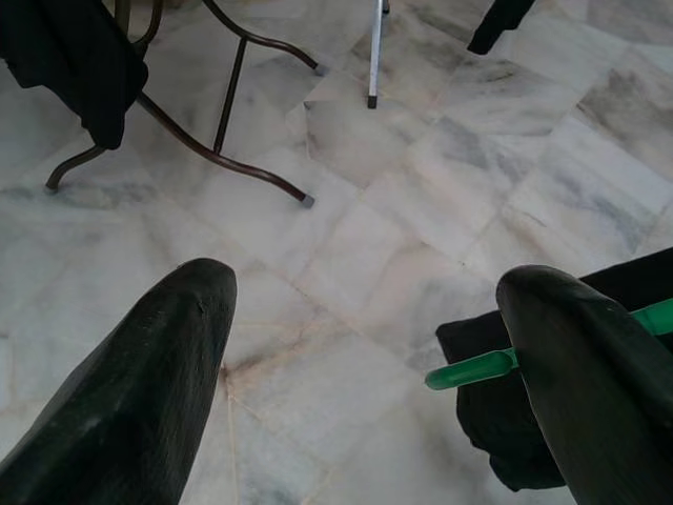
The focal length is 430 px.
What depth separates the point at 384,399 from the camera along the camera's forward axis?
2.353 ft

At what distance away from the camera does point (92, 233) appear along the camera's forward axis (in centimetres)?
86.6

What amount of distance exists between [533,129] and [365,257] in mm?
534

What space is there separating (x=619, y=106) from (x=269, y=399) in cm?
106.4

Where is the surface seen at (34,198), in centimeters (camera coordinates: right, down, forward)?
(-66.3, -11.8, 90.8)

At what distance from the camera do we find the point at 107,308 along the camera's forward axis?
0.791 meters

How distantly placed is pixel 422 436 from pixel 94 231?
0.746m

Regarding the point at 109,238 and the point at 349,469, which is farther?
the point at 109,238

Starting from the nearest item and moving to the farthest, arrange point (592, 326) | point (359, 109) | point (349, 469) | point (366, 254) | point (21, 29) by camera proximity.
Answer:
point (592, 326) → point (21, 29) → point (349, 469) → point (366, 254) → point (359, 109)

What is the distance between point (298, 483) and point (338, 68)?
950 millimetres

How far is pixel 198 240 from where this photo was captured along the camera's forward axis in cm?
85.5

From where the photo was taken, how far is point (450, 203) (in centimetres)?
90.5

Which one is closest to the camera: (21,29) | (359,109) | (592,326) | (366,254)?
(592,326)

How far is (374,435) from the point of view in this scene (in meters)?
0.690

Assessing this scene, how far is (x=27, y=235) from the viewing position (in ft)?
2.840

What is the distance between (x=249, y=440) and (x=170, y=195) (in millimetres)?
528

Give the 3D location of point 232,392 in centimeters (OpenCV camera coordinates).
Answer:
(-18.4, 23.7, 71.7)

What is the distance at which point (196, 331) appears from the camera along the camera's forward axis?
0.238 feet

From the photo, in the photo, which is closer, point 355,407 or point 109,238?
point 355,407

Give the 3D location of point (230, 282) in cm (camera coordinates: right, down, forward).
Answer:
(-2.6, 0.7, 9.8)

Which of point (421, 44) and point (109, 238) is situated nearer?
point (109, 238)

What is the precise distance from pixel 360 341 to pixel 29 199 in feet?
2.523

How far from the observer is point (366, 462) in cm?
67.1
